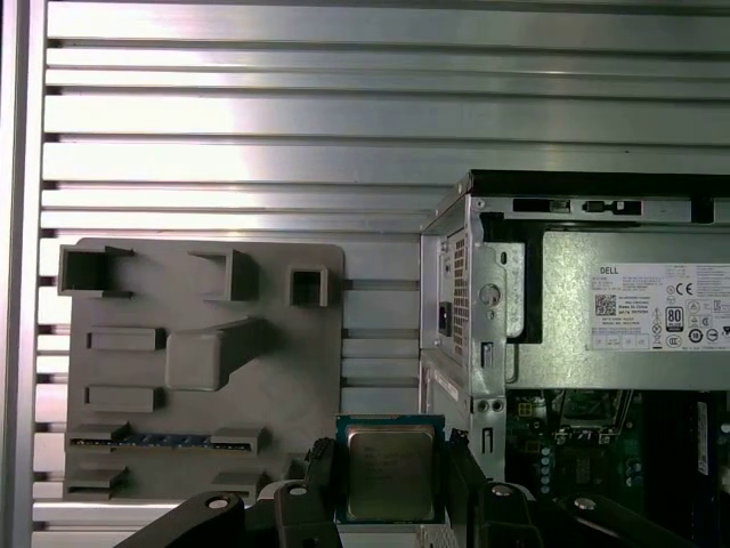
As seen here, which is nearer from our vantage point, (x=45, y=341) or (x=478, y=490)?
(x=478, y=490)

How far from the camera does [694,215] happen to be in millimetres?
209

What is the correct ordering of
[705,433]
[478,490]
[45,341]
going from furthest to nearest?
1. [45,341]
2. [705,433]
3. [478,490]

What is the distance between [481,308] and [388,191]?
0.198 m

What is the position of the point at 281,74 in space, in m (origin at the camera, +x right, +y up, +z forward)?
(-0.069, 0.173, 0.379)

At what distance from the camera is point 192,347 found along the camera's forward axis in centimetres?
22.5

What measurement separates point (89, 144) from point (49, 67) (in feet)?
0.243

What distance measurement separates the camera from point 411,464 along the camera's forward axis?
0.146 metres

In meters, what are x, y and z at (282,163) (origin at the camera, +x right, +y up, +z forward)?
(-0.068, 0.097, 0.377)

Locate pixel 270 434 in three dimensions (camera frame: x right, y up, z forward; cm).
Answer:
(-7.5, -12.4, 36.4)

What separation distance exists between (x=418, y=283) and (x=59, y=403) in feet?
1.022

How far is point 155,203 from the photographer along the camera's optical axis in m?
0.376

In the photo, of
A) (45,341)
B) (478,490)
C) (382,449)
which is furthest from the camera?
(45,341)

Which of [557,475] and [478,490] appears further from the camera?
[557,475]

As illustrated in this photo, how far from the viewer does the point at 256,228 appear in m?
0.376

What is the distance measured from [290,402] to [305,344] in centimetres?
4.8

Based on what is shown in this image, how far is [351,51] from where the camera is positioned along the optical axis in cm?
38.0

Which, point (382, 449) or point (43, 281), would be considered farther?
point (43, 281)

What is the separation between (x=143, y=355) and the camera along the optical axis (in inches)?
14.29

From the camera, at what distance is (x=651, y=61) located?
38.3 cm

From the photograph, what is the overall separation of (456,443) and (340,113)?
0.305m

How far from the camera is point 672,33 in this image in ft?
1.257
